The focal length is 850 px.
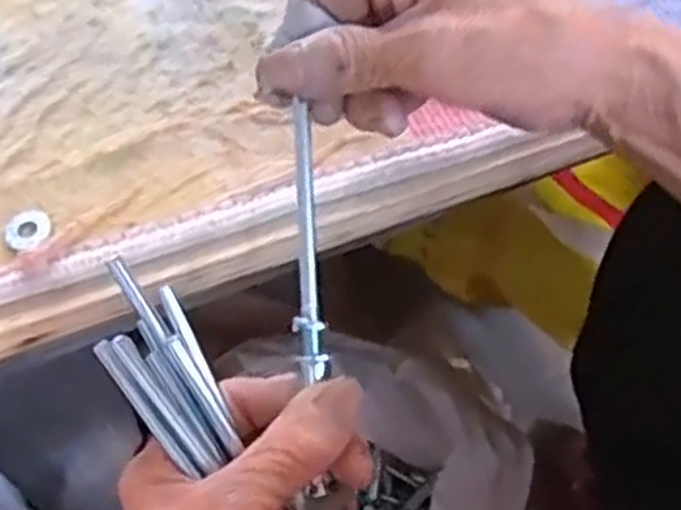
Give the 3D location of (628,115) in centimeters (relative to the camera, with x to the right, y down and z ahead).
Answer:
(9.7, -4.7, 29.3)

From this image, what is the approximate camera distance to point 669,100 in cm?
28.3

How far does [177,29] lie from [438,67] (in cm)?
17.2

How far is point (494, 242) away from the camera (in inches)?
27.87

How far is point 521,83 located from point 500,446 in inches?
15.45

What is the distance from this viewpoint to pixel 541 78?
11.21 inches

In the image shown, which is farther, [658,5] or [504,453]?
[504,453]

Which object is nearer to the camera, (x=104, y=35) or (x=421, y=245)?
(x=104, y=35)

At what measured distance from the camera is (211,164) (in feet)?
1.19

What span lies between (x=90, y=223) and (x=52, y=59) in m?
0.10

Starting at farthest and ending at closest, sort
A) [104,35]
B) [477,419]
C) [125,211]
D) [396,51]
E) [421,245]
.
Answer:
[421,245], [477,419], [104,35], [125,211], [396,51]

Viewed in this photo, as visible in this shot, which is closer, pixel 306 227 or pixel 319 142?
pixel 306 227

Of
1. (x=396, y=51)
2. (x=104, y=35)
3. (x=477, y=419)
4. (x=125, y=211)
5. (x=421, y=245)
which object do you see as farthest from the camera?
(x=421, y=245)

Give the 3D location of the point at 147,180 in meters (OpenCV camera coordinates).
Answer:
(-0.081, -0.031, 0.356)

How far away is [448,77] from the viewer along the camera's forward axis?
0.940 ft

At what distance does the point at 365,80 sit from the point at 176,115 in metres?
0.12

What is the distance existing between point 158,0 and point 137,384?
0.21 metres

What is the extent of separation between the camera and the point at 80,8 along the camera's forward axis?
408 millimetres

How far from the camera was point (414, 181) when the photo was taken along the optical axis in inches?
14.62

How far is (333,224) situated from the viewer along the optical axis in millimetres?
359

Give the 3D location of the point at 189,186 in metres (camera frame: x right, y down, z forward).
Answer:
(-0.063, -0.029, 0.355)

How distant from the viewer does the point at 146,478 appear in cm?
29.4

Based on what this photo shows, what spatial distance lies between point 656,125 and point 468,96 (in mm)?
64
